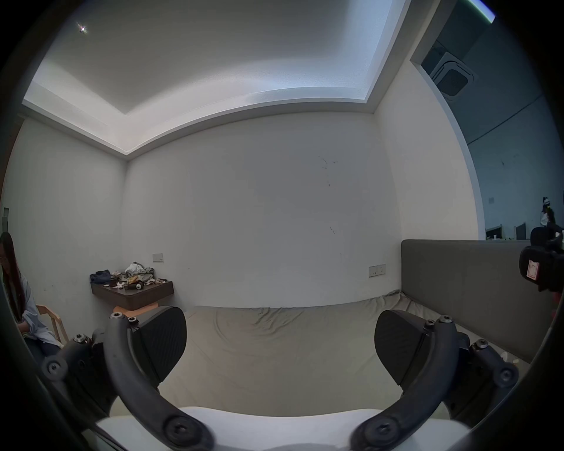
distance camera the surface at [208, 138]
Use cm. 151.0cm
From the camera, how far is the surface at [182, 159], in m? 1.522m
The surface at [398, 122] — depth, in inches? 41.1in
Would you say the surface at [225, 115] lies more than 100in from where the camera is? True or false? false
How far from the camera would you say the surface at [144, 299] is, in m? 1.033m
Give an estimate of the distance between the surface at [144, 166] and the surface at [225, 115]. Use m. 1.263m
